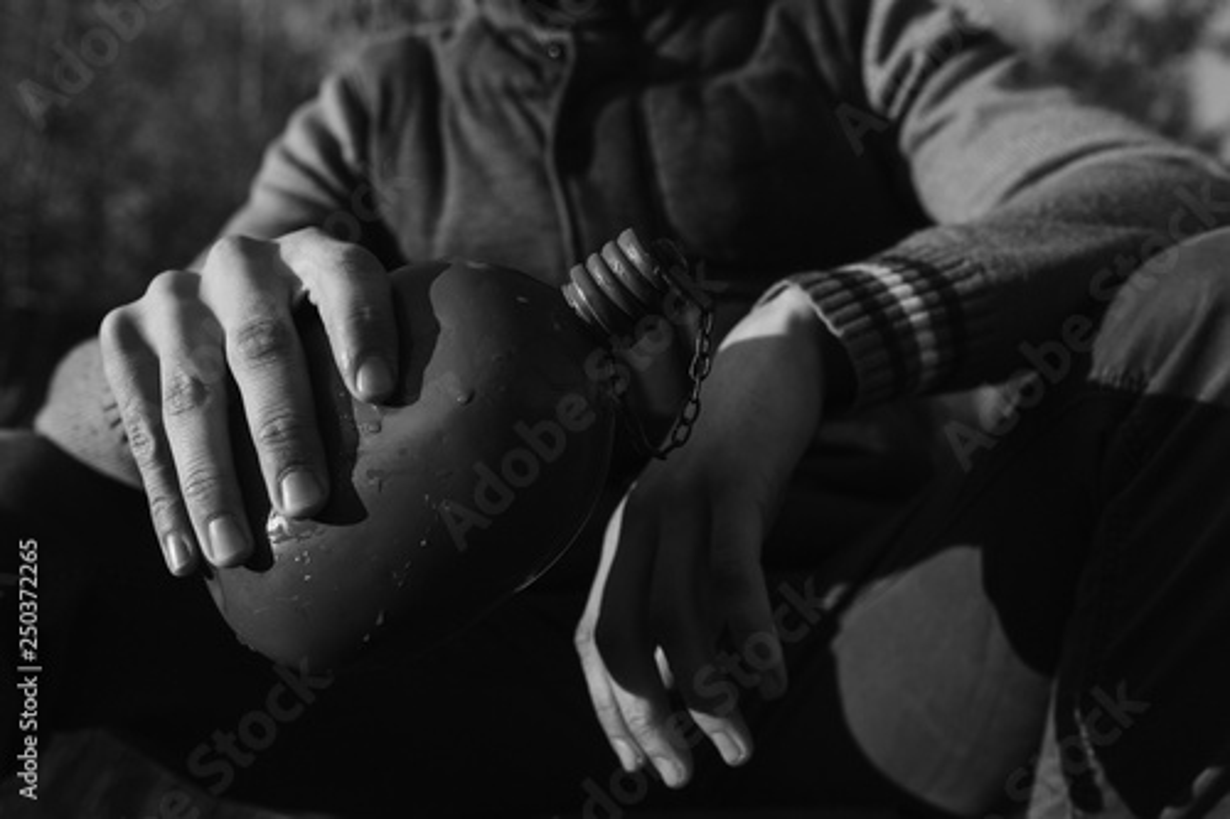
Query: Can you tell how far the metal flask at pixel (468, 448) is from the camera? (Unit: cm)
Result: The depth is 64.5 cm.
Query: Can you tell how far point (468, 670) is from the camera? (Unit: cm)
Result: The depth is 86.3 cm.
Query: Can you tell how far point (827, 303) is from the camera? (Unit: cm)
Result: The depth is 78.1 cm.
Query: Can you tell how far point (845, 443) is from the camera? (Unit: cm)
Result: The depth is 95.8 cm.
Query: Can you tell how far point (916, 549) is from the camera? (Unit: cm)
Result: The depth is 83.4 cm.
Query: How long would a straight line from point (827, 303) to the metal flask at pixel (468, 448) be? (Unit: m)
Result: The distance is about 0.196 m.
